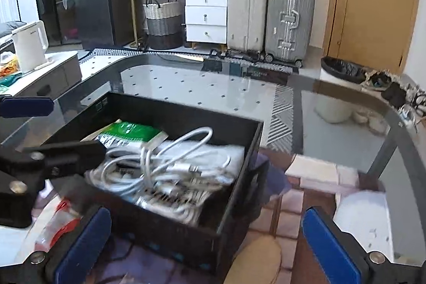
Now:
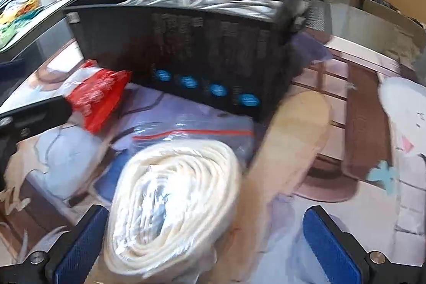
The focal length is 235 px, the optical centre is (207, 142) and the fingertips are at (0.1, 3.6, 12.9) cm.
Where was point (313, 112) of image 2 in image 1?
[264, 261]
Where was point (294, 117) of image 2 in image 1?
[246, 268]
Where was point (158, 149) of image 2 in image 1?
out of view
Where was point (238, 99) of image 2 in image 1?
[194, 263]
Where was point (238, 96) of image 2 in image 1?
[194, 262]
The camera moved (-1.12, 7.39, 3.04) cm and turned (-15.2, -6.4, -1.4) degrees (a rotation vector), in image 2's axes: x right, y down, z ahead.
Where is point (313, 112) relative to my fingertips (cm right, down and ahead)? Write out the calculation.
Same point in image 1: (264, 261)
Lens distortion: too large to triangulate
Depth by eye ≈ 15.9 cm
Right of the camera ≈ 7.8 cm
Down from the camera ≈ -2.2 cm
From the fingertips = (right, down, depth) - fingertips = (7.8, -2.2, 15.9) - (0.1, 3.6, 12.9) = (7.7, -5.8, 3.0) cm
Is that point where the fingertips would close? no
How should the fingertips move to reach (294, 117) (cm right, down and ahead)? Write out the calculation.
Same point in image 1: (246, 268)
Lens distortion: too large to triangulate
Depth by eye ≈ 15.7 cm
Right of the camera ≈ 6.1 cm
Down from the camera ≈ -1.8 cm
From the fingertips = (right, down, depth) - fingertips = (6.1, -1.8, 15.7) - (0.1, 3.6, 12.9) = (6.0, -5.4, 2.8) cm
Is that point where the fingertips would close? no
